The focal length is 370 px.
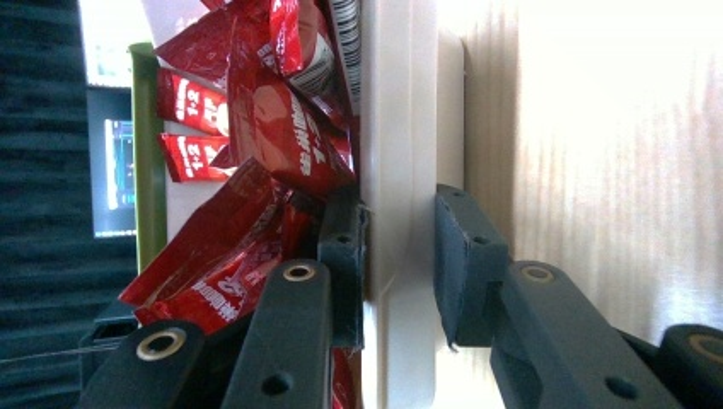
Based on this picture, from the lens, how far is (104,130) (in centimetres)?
157.8

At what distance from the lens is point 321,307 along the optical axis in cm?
6.3

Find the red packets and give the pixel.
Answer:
(273,128)

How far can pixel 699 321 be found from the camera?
0.074 metres

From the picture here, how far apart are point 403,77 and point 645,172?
6.0 cm

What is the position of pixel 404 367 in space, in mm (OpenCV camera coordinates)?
(12, 43, 97)

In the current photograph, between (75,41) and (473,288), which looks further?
(75,41)

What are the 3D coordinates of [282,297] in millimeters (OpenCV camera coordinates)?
(-14, 17, 66)

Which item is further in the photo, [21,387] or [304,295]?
[21,387]

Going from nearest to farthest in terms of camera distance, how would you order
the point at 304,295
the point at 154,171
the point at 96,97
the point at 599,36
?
the point at 304,295 → the point at 599,36 → the point at 154,171 → the point at 96,97

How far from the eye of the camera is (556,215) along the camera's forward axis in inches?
4.16

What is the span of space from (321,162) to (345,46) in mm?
31

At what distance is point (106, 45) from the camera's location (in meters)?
1.341

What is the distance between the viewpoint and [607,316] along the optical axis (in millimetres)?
92

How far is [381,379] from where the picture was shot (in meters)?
0.097

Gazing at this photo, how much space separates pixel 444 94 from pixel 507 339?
7.8 cm

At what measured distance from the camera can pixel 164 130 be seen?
19.3 cm

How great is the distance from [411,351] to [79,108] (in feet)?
7.084
